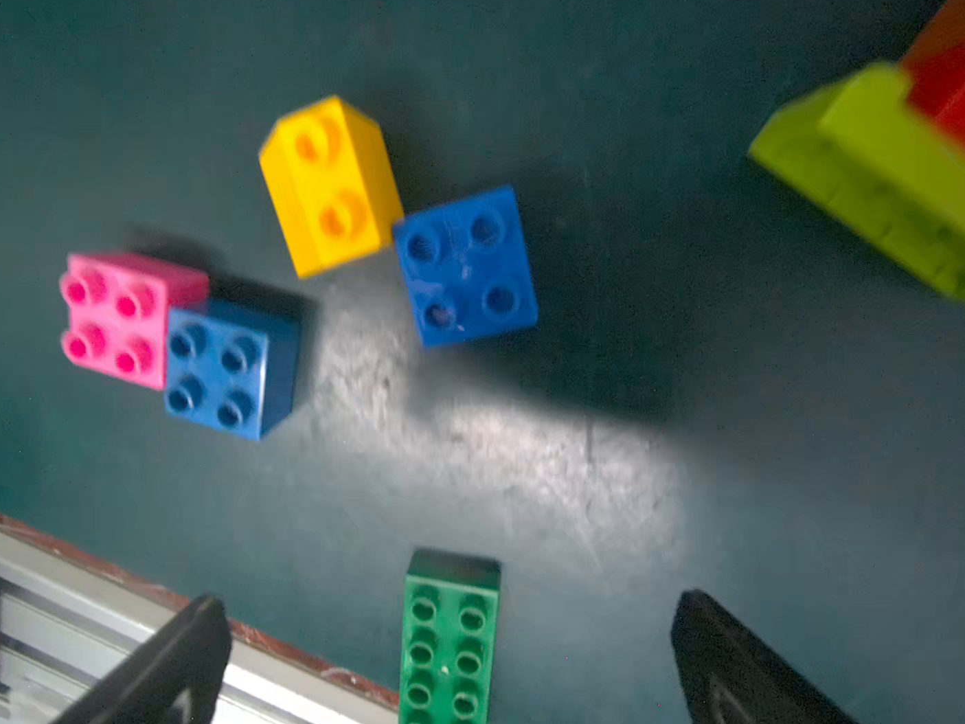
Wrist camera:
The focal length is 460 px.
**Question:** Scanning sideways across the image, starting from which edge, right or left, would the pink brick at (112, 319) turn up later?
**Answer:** Right

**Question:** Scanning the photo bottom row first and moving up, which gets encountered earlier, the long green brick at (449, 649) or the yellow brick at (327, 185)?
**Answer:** The long green brick

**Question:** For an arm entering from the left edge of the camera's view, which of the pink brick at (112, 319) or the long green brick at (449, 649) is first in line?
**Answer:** The pink brick

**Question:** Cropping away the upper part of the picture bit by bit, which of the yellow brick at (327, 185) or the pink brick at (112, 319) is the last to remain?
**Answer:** The pink brick

